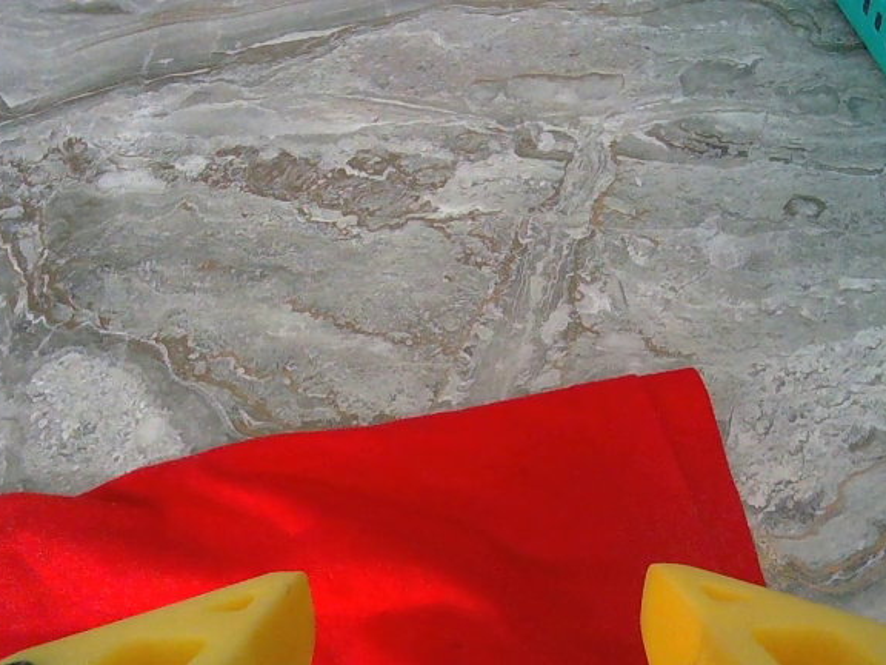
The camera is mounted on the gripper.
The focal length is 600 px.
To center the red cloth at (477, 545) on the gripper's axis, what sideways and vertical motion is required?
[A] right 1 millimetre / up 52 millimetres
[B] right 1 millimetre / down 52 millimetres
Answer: B
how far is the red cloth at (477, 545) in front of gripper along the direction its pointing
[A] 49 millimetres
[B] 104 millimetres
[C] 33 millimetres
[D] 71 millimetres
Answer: D
